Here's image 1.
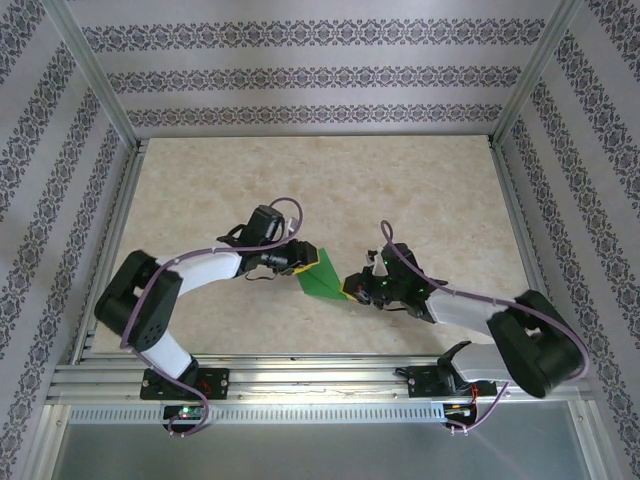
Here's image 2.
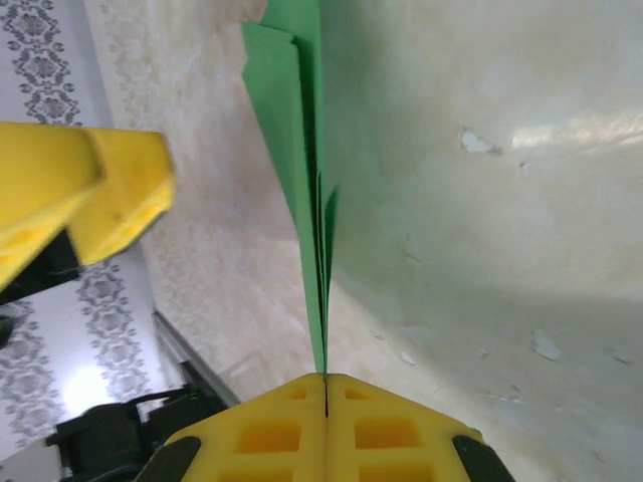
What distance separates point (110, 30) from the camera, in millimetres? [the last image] About 450 millimetres
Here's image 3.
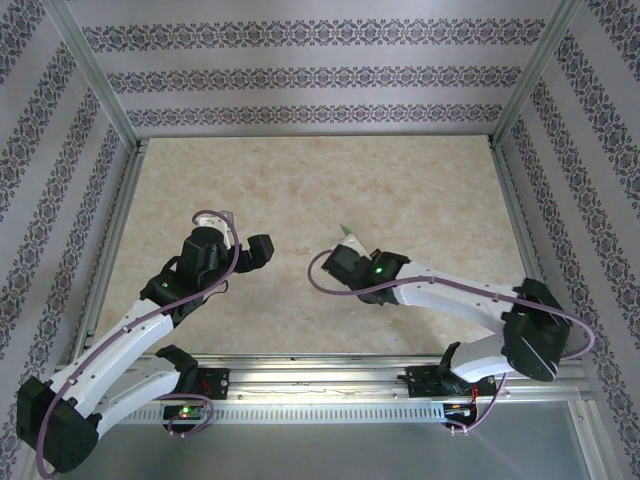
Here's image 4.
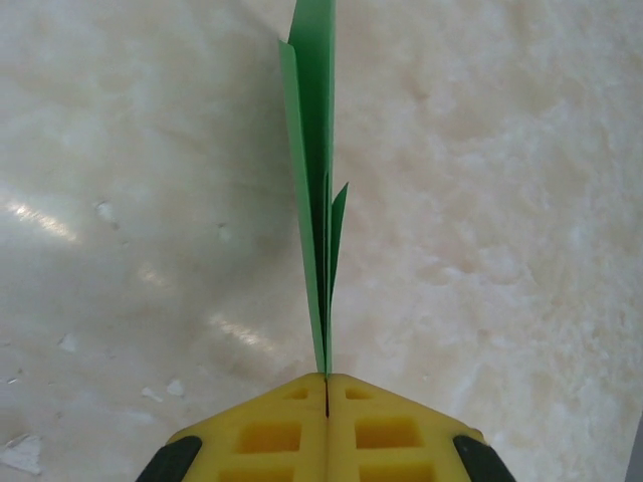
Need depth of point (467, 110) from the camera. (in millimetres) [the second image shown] About 102 millimetres
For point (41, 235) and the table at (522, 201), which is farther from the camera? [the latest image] The table at (522, 201)
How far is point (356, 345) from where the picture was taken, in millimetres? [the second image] About 173 millimetres
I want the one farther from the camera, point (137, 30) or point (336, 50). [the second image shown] Point (137, 30)
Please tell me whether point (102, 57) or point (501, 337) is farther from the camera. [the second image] Point (102, 57)
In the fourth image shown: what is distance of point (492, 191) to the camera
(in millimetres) About 284 millimetres
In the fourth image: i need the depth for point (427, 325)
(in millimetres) About 251 millimetres
